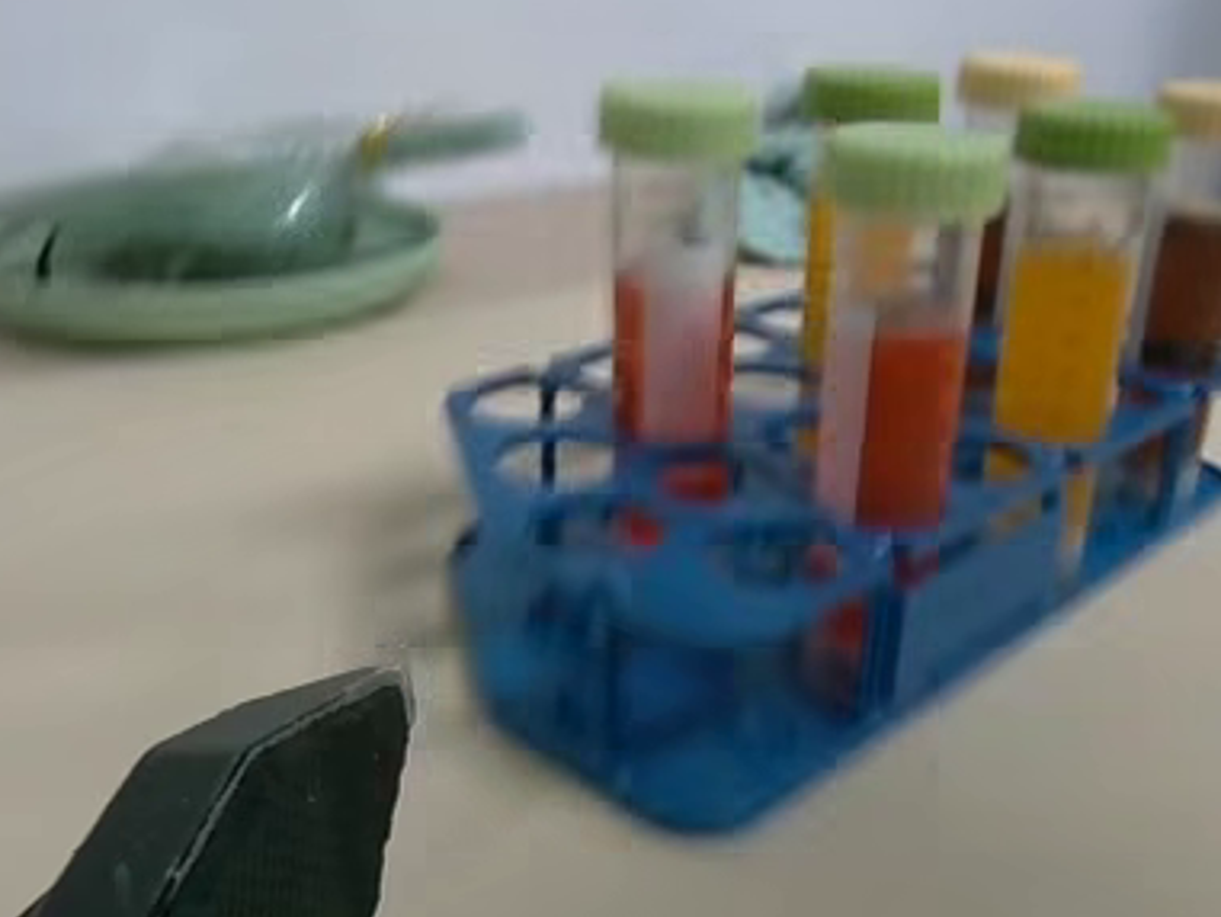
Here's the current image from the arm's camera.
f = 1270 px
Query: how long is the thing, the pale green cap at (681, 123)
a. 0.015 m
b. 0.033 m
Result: b
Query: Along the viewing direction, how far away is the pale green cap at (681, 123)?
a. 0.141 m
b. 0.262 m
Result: b
